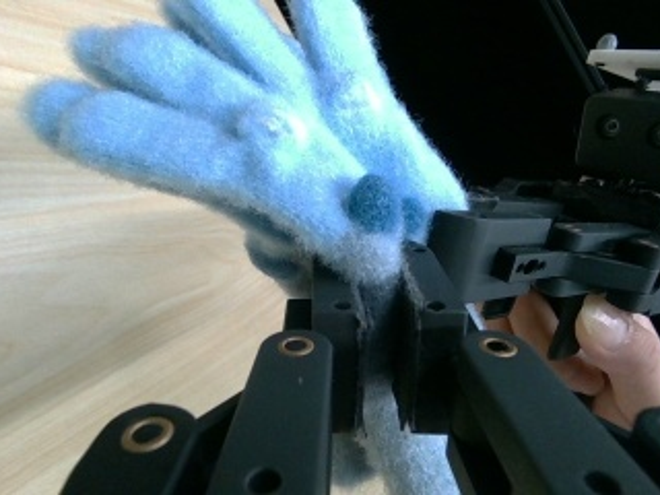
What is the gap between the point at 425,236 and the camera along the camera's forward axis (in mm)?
108

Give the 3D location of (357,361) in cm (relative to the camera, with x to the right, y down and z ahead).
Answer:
(0.5, 2.1, 8.1)

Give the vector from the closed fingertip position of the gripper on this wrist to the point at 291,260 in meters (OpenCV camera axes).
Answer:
(-0.018, -0.005, -0.013)

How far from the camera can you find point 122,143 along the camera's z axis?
77 mm

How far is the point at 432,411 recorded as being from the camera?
0.079 m

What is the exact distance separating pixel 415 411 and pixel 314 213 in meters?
0.042

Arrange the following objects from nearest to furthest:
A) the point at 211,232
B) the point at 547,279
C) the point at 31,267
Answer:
the point at 547,279 < the point at 31,267 < the point at 211,232

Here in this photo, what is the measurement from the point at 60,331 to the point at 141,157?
5.75 inches

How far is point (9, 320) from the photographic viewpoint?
17.4 cm

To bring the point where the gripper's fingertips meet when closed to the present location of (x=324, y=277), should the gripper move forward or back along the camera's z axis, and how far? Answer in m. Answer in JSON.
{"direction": "back", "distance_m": 0.021}

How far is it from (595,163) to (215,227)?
0.215 m

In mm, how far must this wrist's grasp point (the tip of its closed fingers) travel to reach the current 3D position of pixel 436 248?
19

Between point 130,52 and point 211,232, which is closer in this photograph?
point 130,52

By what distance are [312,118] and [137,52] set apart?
0.035 m

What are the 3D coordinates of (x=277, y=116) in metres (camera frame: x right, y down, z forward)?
(-0.010, -0.025, 0.087)

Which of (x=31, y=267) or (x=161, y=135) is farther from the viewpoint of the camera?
(x=31, y=267)

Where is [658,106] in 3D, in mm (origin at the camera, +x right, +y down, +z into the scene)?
(122, -52, 165)

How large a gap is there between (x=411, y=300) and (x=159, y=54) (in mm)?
64

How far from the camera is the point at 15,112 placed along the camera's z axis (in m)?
0.214

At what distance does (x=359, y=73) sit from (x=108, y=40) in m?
0.050

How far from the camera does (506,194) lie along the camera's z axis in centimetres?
16.7

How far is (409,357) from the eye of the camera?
0.080 meters

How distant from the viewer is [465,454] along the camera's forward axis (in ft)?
0.228

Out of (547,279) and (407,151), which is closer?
(407,151)

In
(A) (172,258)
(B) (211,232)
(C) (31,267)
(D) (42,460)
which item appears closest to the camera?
(D) (42,460)

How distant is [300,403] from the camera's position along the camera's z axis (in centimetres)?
5.8

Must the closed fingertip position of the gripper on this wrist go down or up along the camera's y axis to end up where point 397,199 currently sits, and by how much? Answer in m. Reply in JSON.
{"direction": "up", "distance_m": 0.018}
